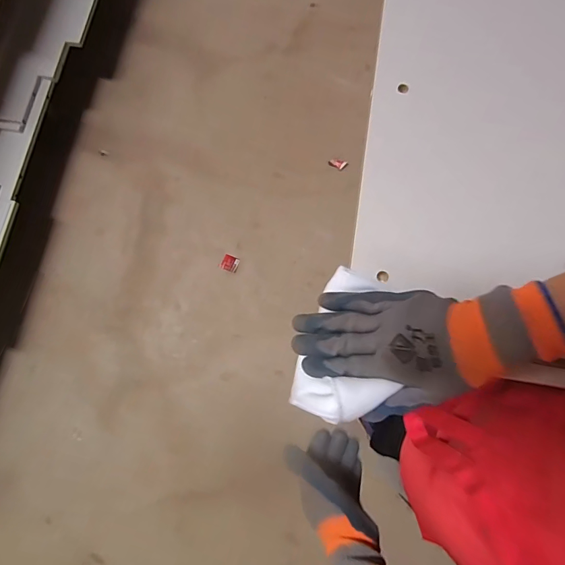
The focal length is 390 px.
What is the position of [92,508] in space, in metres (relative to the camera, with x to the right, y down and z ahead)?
(-0.534, 0.636, 1.057)

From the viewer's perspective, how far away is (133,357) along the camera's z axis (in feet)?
3.833

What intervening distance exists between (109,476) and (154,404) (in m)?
0.226

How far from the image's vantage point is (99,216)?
1248mm

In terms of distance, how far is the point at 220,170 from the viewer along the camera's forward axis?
1.338 meters

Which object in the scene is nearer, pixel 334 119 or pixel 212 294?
pixel 212 294

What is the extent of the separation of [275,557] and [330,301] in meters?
1.051

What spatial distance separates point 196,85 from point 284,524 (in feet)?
4.854

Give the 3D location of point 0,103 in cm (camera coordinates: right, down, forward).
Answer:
(-85.5, -54.3, 112.7)

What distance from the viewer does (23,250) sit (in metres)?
1.206

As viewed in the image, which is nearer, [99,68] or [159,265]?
[159,265]

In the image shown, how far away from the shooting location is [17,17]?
3.705 ft

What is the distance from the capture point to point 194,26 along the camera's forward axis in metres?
1.440

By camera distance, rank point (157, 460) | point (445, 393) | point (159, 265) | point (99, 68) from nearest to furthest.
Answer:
1. point (445, 393)
2. point (157, 460)
3. point (159, 265)
4. point (99, 68)

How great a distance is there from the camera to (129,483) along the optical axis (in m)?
1.075

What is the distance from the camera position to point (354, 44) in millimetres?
1450

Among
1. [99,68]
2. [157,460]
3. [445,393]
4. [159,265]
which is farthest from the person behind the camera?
[99,68]

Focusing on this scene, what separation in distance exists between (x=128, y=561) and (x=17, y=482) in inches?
15.36

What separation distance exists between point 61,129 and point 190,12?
0.652 metres

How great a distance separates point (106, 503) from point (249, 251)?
0.841m

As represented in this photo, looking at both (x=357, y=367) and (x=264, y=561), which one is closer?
(x=357, y=367)

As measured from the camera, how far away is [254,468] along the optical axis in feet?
3.669

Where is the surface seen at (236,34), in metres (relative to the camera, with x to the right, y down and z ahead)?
(-0.170, -0.915, 1.434)
